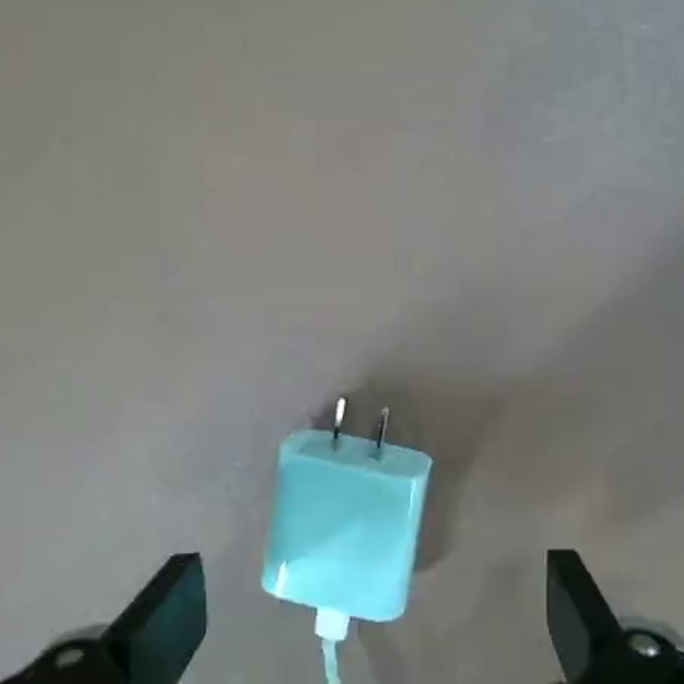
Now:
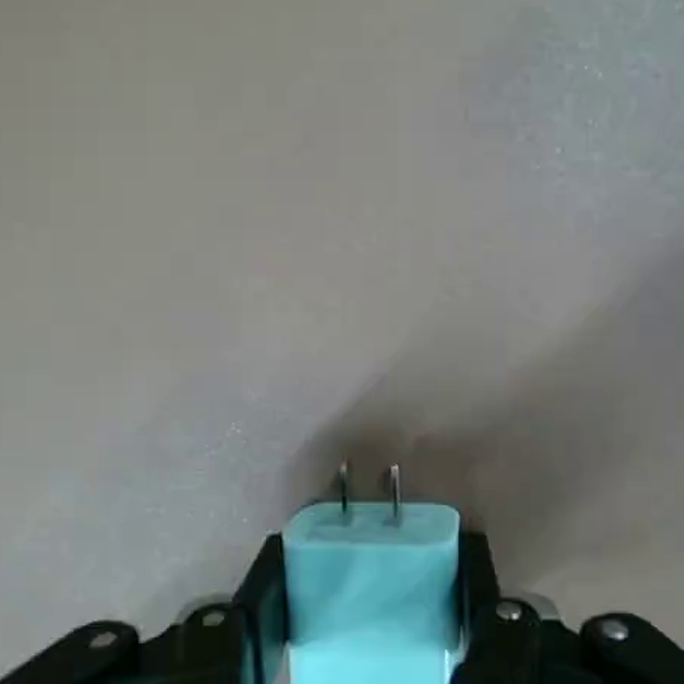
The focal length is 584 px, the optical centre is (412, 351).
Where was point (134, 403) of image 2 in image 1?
[201, 355]
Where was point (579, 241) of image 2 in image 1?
[592, 201]
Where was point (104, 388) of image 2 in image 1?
[175, 342]
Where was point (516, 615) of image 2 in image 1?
on the gripper
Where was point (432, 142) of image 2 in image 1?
[461, 117]
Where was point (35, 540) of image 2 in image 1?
[115, 478]
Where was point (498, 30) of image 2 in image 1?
[518, 17]
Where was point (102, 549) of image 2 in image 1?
[174, 485]
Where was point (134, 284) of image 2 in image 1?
[200, 250]
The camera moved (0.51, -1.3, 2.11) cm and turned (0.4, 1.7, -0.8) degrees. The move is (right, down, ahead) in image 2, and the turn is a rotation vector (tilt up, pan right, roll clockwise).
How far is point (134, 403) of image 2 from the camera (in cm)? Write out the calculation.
Same point in image 1: (201, 355)
Lens distortion: small
Corrected for the turn = (201, 355) rotated by (-0.4, -1.7, 0.8) degrees = (181, 356)
Parallax in x = 181 - 134 = 47 px
Pixels from centre = 181 - 412 = -231 px
Depth = (focal length * move right - pixels from centre * move ahead) / parallax = (584 * 0.51 - (-231) * 2.11) / 47 = (297.84 - (-487.41)) / 47 = 785.25 / 47 = 16.7 cm
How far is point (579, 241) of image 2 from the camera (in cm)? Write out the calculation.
Same point in image 1: (592, 201)
Lens distortion: small
Corrected for the turn = (592, 201) rotated by (-0.4, -1.7, 0.8) degrees = (575, 209)
Parallax in y = 209 - 241 = -32 px
Pixels from centre = 209 - 351 = -142 px
Depth = (focal length * move down - pixels from centre * move ahead) / parallax = (584 * (-1.3) - (-142) * 2.11) / (-32) = (-759.2 - (-299.62)) / (-32) = -459.58 / (-32) = 14.4 cm
